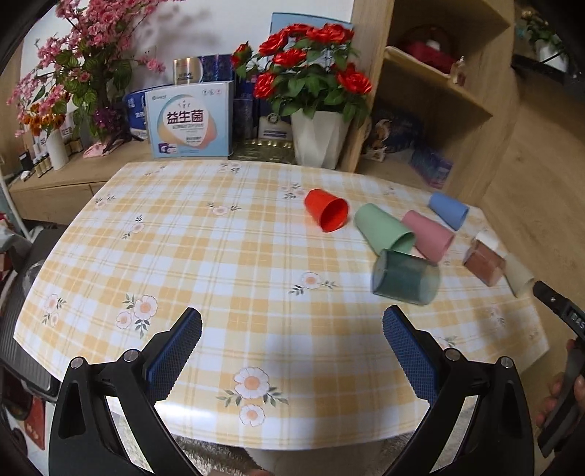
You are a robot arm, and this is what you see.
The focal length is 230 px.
The range from the camera to the point at (370, 280) is 13.2 in.
The image puts the point at (434, 139) at a depth of 28.2 in.
When the point at (386, 84) and the point at (327, 114) are compared by distance to the camera, the closer is the point at (327, 114).
From the viewpoint of this photo, the point at (313, 391) is 8.3 in away.
Going straight from the point at (327, 114) to the point at (434, 139) covers 22.5 in.
The 3D distance between the point at (178, 156) and the point at (313, 391) comes to 28.4 in.
The distance from the camera to the point at (178, 156) is 24.6 in.
